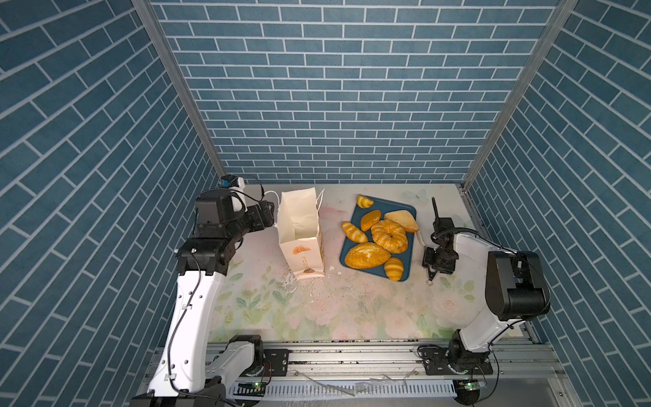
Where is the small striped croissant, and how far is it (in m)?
(394, 268), 0.910 m
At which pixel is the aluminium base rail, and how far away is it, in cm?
(322, 374), 74.3 cm
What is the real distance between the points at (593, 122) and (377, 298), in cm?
79.3
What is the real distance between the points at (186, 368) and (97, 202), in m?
0.472
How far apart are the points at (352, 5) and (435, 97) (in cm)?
42.6
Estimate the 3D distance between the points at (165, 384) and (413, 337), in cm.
68.3
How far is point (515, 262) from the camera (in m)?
0.531
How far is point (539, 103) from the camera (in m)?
0.832
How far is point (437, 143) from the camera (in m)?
1.104
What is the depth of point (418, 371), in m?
0.741
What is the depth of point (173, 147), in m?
0.875
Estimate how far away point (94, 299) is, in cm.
58.2
